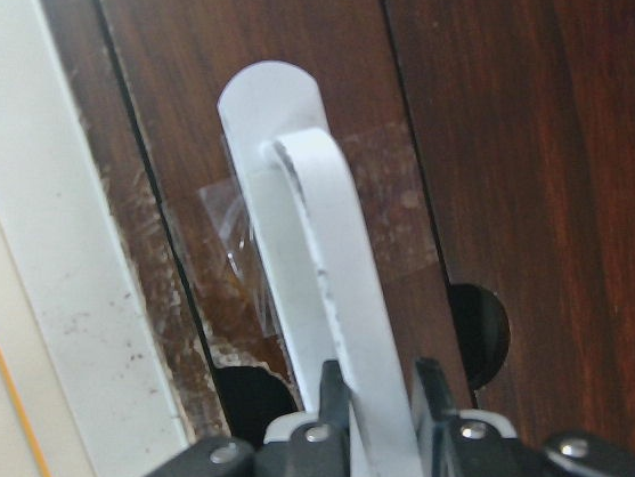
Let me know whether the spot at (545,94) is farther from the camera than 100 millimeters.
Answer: yes
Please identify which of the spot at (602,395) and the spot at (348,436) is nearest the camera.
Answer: spot at (348,436)
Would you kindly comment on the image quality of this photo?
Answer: The photo is somewhat soft and grainy.
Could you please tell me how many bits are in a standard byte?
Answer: Eight bits.
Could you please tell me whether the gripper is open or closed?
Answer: The gripper appears partly open, with its fingers on either side of the white handle.
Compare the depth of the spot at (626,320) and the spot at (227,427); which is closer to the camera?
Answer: spot at (227,427)
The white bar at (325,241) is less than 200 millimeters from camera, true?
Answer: yes
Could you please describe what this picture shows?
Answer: A white handle is mounted on a dark reddish-brown wooden surface with clear tape around it, and black gripper fingers reach in from the bottom edge.
